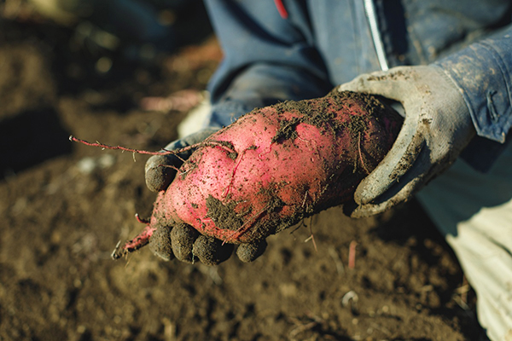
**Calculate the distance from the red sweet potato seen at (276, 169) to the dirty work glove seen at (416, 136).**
4.6 inches

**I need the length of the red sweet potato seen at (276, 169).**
9.6 inches

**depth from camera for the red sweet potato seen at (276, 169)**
14.0 inches

